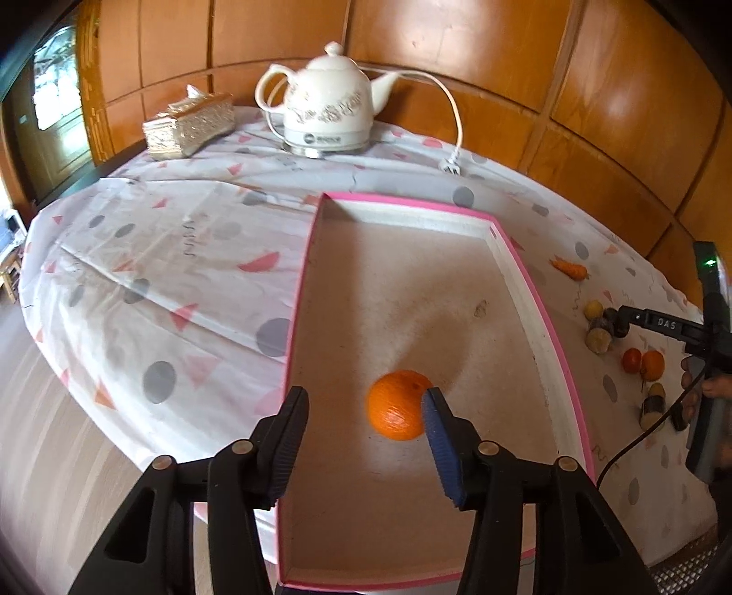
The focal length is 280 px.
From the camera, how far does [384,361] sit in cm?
18.1

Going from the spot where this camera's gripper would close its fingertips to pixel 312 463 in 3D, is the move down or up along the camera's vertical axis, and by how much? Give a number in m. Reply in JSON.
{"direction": "down", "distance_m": 0.044}

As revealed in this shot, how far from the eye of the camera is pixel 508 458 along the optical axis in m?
0.068

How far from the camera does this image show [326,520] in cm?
11.9

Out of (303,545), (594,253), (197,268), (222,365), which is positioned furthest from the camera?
(594,253)

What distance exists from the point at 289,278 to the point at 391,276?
82 mm

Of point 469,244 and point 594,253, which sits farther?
point 594,253

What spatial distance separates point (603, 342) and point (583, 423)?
13.1 cm

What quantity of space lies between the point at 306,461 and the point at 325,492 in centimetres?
2.0

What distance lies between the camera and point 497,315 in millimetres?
219

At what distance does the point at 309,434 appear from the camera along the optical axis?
0.147 m

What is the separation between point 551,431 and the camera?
0.160 m

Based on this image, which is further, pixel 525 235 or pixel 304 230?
pixel 525 235

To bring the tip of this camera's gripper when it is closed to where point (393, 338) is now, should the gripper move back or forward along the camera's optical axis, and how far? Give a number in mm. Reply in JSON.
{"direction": "forward", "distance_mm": 62}

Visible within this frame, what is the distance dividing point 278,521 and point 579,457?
18.2cm

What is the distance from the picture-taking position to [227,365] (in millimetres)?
165

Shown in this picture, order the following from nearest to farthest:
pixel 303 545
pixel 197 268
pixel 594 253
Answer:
1. pixel 303 545
2. pixel 197 268
3. pixel 594 253

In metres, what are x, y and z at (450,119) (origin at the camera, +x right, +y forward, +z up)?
(0.156, 0.398, 0.361)

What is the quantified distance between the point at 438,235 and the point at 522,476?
0.825ft

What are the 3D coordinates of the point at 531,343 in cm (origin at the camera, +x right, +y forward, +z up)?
(13.9, 20.2, -2.0)

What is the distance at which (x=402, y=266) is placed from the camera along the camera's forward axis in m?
0.237

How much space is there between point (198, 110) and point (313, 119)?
243mm

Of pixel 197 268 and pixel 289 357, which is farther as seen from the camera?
pixel 197 268

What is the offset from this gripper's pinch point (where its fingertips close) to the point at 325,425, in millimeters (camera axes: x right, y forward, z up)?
(-22, 21, -26)

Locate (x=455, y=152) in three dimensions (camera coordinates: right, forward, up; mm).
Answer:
(137, 350, 248)

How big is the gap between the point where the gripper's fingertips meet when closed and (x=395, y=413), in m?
0.018

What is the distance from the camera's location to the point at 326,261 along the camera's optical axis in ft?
0.750
